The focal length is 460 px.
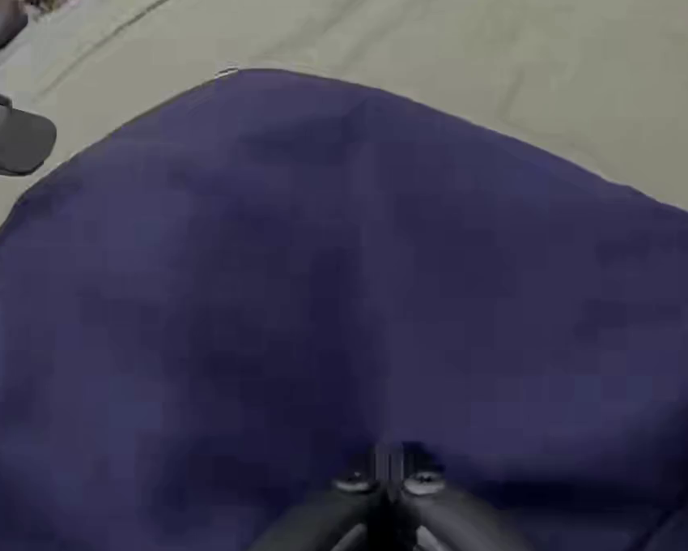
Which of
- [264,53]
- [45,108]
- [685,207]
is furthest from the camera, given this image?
[45,108]

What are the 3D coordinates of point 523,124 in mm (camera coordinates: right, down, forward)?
(75, -64, 177)

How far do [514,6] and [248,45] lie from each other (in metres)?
0.192

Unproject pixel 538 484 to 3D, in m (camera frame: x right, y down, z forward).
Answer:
(0.045, 0.050, 0.095)

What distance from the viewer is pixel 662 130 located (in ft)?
0.502

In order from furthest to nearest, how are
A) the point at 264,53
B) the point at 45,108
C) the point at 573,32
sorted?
1. the point at 45,108
2. the point at 264,53
3. the point at 573,32

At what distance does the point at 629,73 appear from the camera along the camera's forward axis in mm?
178

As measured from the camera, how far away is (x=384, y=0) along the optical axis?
0.295 meters

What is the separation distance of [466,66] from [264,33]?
180mm

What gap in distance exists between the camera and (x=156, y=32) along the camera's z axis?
0.427 meters

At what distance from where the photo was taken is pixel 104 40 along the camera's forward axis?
501mm

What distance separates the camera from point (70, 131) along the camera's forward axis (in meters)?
0.336

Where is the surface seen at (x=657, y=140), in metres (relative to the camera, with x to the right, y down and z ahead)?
(0.126, -0.054, 0.151)

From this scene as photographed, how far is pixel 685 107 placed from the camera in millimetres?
156

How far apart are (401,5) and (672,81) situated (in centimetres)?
19.1

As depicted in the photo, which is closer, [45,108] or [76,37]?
[45,108]

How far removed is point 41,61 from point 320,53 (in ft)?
2.031

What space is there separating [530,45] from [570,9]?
5.7cm

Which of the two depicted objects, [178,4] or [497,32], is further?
[178,4]

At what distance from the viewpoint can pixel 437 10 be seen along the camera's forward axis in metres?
0.264

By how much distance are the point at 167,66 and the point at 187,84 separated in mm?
64

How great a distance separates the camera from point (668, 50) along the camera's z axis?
0.181 m

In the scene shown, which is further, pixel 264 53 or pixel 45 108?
pixel 45 108
